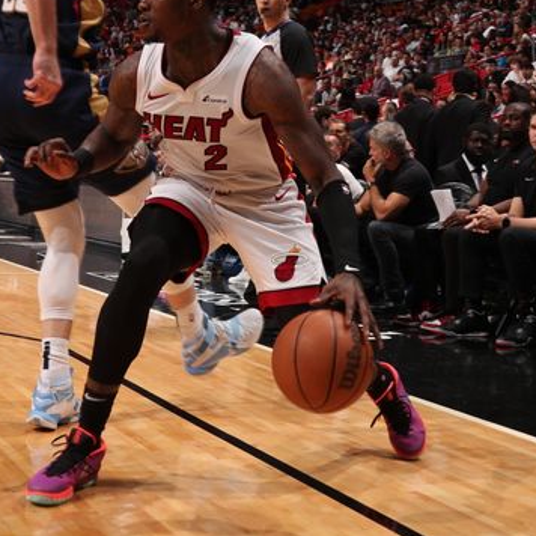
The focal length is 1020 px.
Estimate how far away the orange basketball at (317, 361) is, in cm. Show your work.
Endpoints: (323, 308), (323, 414)
Physical span ≈ 28.4 cm
Span in the image = 414 - 308 = 106 px
Depth = focal length · physical span / span in the image = 1020 · 28.4 / 106 = 273.3 cm
